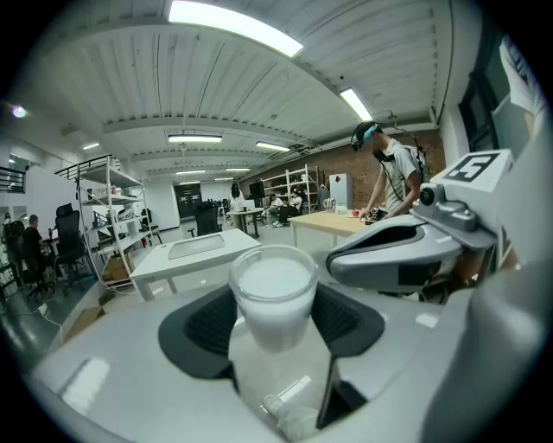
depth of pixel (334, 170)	2.99 m
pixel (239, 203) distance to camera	2.26 m
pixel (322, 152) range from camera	3.12 m
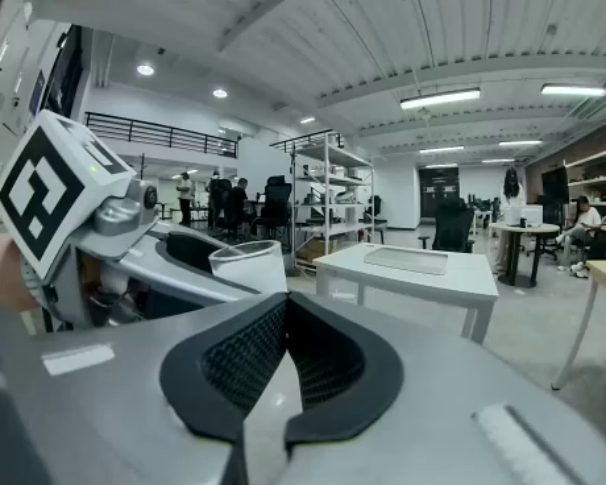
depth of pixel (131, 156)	3.74 m
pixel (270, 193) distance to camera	2.41 m
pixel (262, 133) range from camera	6.41 m
